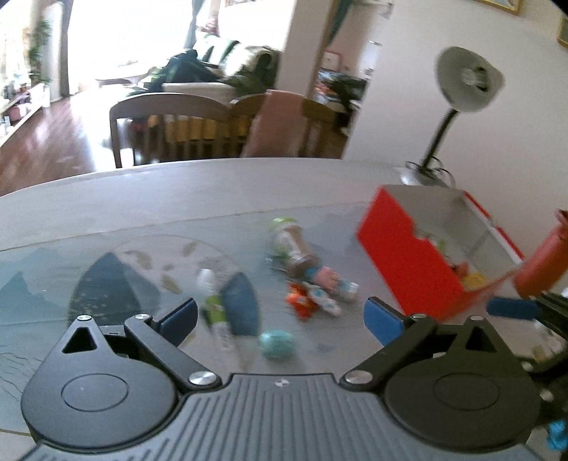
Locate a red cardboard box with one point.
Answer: (401, 255)
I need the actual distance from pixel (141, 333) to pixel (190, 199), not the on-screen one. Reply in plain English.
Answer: Around 385 mm, point to point.
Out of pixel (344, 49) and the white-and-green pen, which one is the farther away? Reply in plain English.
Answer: Pixel (344, 49) lies farther out.
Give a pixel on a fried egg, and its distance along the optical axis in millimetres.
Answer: This photo doesn't show any fried egg.
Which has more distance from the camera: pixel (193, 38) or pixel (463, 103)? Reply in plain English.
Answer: The more distant is pixel (193, 38).
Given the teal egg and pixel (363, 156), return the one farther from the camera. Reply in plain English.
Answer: My answer is pixel (363, 156).
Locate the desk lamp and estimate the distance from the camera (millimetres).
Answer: (462, 85), 390 mm
